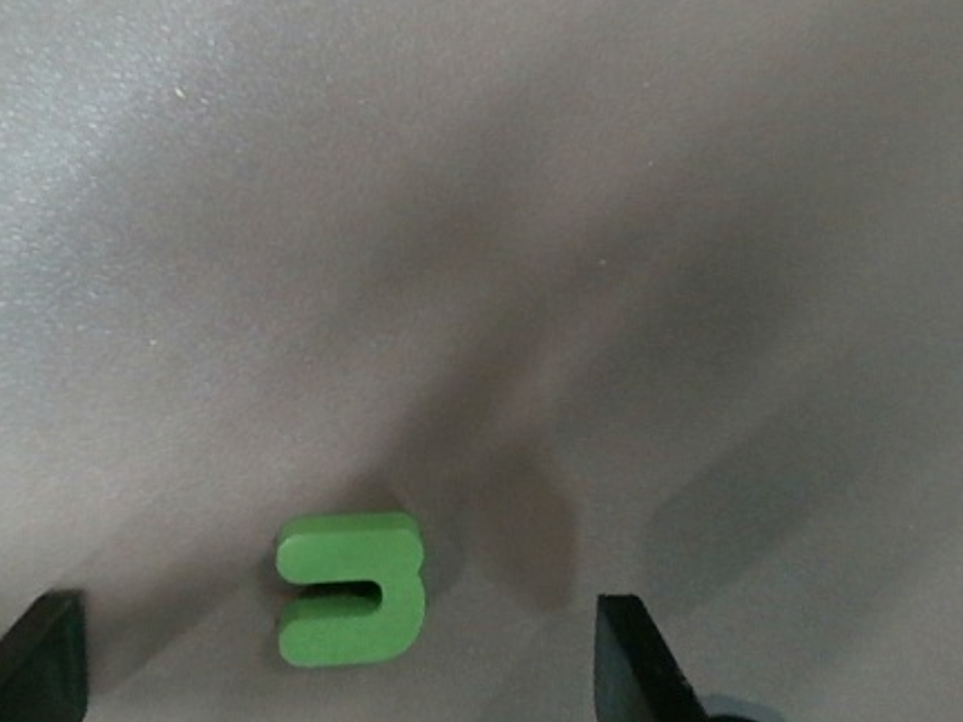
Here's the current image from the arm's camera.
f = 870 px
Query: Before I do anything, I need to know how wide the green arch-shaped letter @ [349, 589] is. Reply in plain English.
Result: The breadth of the green arch-shaped letter @ [349, 589] is about 2.3 cm.
